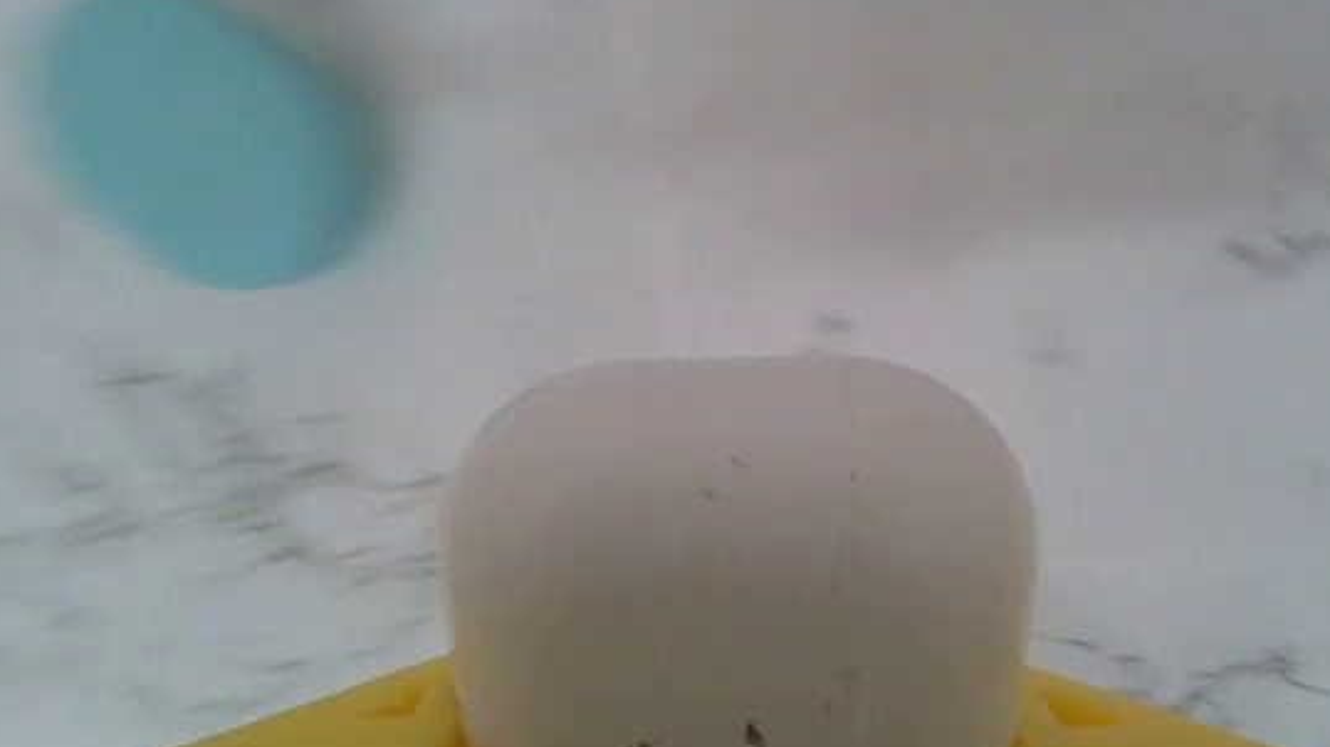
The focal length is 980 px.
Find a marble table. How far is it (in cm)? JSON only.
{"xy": [1177, 107], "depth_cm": 15.4}
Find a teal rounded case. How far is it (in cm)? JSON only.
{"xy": [201, 132], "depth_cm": 15.8}
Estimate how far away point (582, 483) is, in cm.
7.1
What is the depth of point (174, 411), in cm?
19.1
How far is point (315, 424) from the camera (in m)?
0.186
